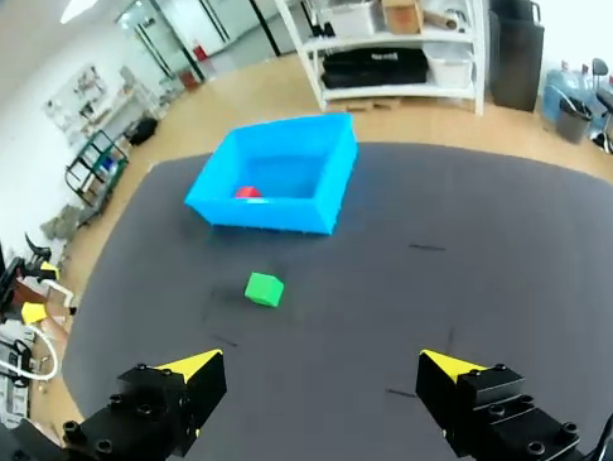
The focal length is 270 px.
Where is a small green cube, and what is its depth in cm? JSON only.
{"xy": [264, 289], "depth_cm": 29.7}
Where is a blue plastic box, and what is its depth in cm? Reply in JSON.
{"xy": [298, 161], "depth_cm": 42.2}
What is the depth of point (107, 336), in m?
0.38
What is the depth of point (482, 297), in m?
0.25
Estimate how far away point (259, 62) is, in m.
2.87
